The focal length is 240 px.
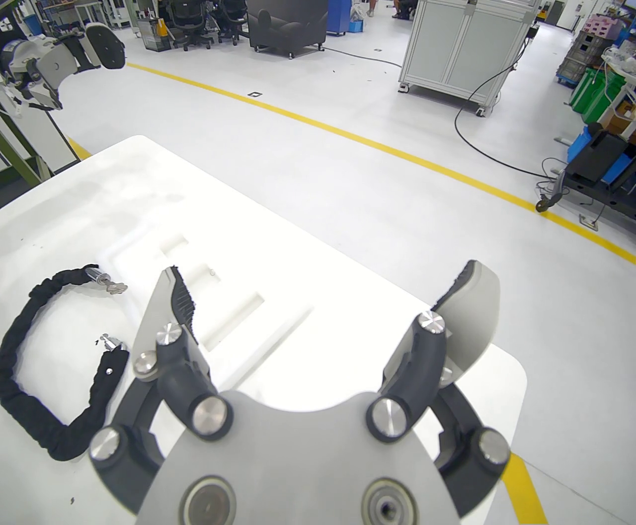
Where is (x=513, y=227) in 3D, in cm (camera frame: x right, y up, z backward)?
(120.8, 15.3, -133.2)

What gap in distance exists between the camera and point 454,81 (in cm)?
208.3

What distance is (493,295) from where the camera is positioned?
8.0 cm

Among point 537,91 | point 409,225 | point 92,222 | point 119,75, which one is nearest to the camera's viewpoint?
point 92,222

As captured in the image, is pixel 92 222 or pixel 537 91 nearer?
pixel 92 222

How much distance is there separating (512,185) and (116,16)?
6.340 m

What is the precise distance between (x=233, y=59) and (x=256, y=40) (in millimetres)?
400

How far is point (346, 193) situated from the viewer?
1.411m

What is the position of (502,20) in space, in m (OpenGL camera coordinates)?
(1.535, 1.854, -1.630)

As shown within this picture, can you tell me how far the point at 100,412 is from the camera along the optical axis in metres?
0.271

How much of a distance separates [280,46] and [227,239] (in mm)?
3397

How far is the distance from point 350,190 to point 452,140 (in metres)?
1.180

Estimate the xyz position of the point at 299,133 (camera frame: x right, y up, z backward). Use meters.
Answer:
(-0.083, 0.912, -1.788)

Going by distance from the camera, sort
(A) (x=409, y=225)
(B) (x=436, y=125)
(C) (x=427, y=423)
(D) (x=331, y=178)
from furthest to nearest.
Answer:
(B) (x=436, y=125)
(D) (x=331, y=178)
(A) (x=409, y=225)
(C) (x=427, y=423)

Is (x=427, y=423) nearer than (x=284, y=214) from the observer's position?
Yes

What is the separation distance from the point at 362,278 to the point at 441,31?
2.633m

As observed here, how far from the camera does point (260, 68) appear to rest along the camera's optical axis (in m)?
2.610

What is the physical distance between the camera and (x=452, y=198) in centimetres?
144.5

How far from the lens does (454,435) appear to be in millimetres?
70

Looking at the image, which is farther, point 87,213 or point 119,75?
point 119,75

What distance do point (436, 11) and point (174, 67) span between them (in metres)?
2.782

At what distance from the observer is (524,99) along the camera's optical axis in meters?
2.668

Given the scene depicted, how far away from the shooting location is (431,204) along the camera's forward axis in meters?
1.399
